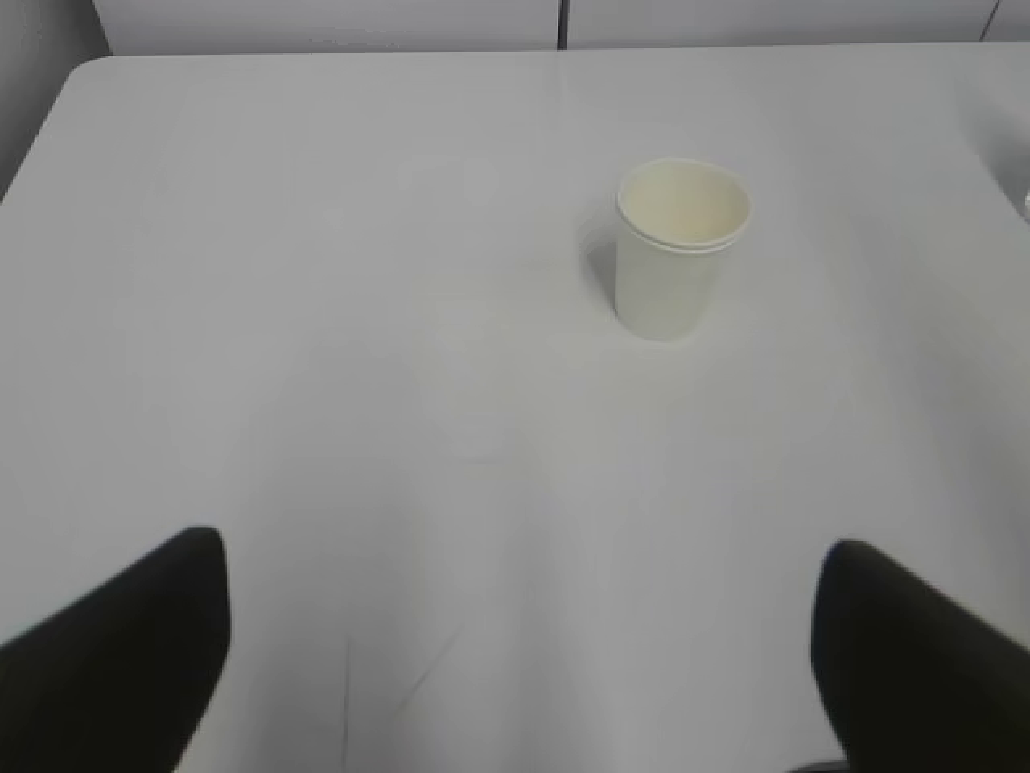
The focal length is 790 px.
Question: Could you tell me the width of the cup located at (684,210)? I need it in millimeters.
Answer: about 58 mm

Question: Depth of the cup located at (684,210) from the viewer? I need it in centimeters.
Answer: about 46.2 cm

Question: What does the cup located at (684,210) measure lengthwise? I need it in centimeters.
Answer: about 10.2 cm

